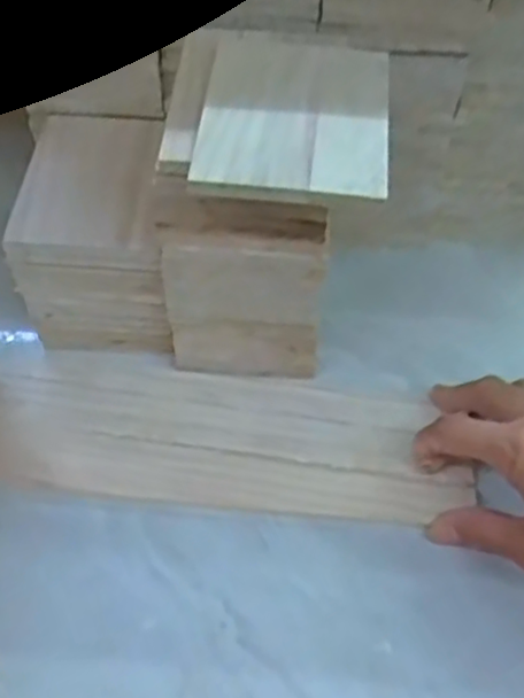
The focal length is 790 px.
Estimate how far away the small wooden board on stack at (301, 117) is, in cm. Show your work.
Endpoints: (198, 124), (389, 124)
Actual span ≈ 9.2 cm
Span in pixels = 389 − 198 = 191 px
Distance = focal length × actual span ÷ span in pixels = 790 × 9.2 ÷ 191 = 38.1 cm
